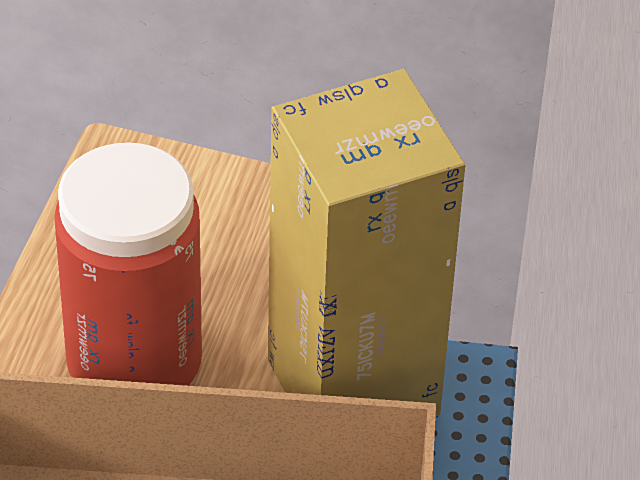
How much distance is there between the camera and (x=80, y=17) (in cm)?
165.5

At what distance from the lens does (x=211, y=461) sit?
1.272m

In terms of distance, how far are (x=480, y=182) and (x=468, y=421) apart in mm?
439

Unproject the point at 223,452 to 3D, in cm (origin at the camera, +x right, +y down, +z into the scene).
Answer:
(-4.9, 10.8, 126.6)

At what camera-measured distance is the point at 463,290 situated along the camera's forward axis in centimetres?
182.2

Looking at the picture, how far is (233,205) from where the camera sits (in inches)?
55.63

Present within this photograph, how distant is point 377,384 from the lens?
4.177 ft

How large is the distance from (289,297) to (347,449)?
3.23 inches

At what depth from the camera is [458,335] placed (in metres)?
1.861

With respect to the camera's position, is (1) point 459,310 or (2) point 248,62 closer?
(2) point 248,62

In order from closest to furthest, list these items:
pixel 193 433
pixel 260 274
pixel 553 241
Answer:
pixel 193 433 → pixel 260 274 → pixel 553 241

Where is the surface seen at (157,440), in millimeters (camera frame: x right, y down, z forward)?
(-82, 101, 1262)

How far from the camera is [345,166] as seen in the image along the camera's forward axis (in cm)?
116.8

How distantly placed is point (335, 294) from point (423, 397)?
0.394 feet

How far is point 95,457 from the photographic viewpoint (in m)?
1.277

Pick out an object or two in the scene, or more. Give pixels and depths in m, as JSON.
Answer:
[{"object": "box", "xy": [362, 242], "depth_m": 1.182}]

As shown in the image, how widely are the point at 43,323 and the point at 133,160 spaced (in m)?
0.147

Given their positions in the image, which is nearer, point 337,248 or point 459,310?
point 337,248
